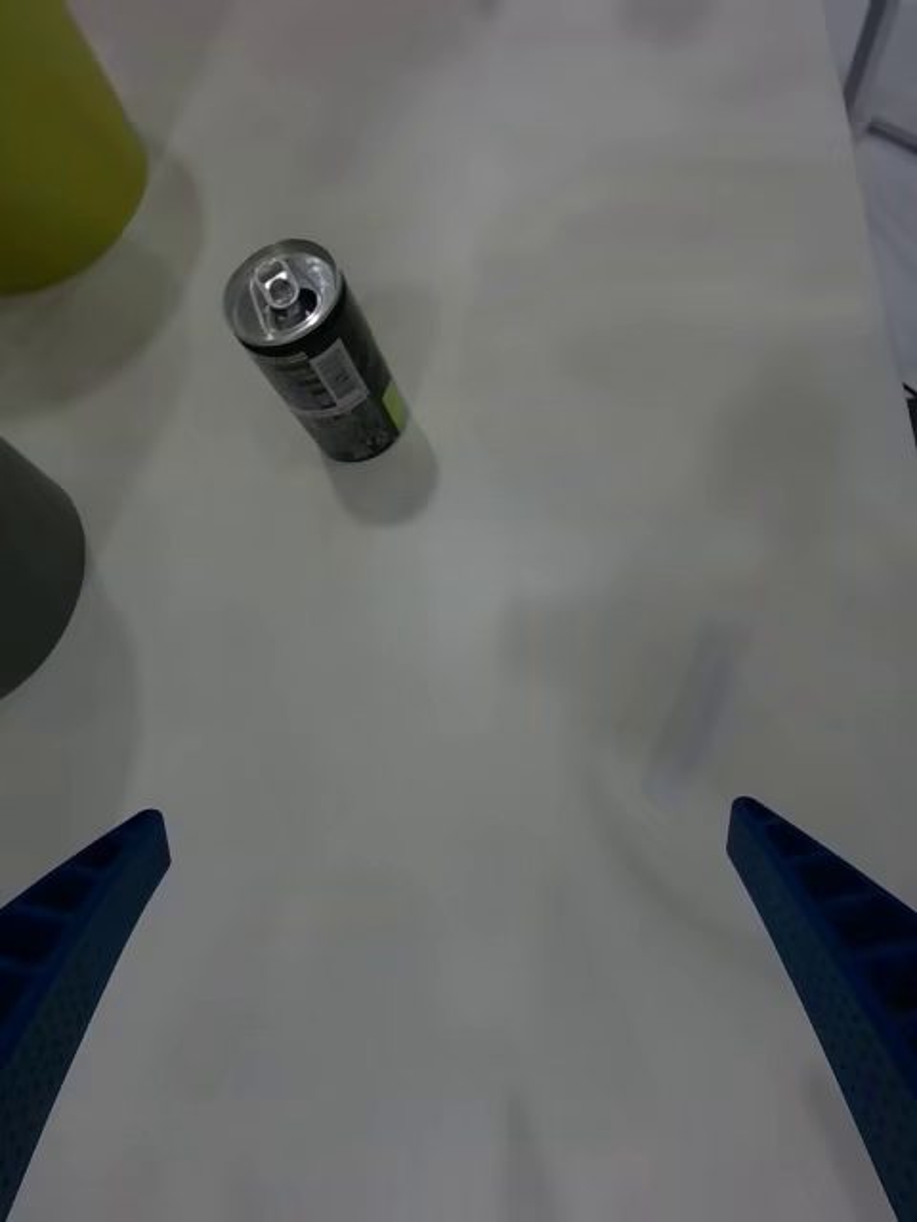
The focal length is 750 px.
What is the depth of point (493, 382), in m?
0.394
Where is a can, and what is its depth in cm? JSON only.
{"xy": [297, 316], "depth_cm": 30.6}
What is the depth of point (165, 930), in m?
0.345
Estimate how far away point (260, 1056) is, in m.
0.320
